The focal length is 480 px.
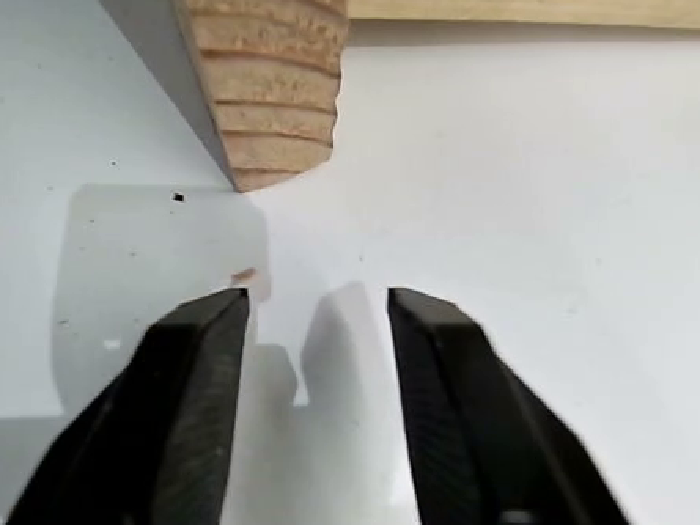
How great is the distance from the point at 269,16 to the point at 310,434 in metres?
0.088

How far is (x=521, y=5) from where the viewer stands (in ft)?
0.449

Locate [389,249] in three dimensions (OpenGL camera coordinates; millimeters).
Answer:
(11, 4, -132)

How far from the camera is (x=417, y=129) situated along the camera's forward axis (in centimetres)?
14.8

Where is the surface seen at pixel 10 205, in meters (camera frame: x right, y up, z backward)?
(-0.084, 0.014, -0.116)

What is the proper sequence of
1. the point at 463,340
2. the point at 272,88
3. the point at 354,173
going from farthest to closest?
the point at 354,173 > the point at 272,88 > the point at 463,340

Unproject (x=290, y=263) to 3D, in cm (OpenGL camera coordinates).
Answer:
(-1.6, 0.0, -12.5)

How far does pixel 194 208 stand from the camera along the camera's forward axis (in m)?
0.125

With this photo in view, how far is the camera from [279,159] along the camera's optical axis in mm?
124

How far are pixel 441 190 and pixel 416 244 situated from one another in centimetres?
2.0

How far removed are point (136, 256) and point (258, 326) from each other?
3.5cm

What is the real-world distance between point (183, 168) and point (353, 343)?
0.065 metres

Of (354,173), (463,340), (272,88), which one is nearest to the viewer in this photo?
(463,340)

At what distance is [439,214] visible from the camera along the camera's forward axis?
0.139 metres

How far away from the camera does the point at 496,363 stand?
0.071 metres

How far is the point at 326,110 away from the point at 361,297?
48 mm

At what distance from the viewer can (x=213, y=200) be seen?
12.7cm

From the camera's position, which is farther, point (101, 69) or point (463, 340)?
point (101, 69)

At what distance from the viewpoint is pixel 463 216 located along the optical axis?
0.140 meters

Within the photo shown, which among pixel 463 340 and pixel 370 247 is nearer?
pixel 463 340

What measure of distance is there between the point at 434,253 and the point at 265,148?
0.177 ft

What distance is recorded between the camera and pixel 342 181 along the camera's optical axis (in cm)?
13.7

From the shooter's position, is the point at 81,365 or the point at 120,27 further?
the point at 120,27
